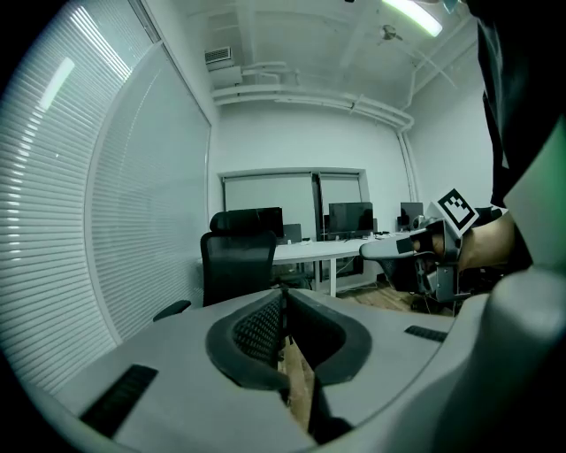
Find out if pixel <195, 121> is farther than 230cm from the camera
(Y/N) N
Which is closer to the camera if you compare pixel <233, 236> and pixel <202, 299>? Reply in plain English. Pixel <233, 236> is nearer the lens.
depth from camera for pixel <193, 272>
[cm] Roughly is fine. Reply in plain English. Its depth is about 106cm.
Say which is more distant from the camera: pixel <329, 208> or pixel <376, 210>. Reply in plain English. Looks like pixel <376, 210>.
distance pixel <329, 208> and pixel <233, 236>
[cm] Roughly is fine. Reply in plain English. Around 120cm.
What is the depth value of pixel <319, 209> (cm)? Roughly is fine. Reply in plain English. Roughly 208cm from the viewpoint.
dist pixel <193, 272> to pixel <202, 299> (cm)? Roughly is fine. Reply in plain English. The distance is about 31cm.
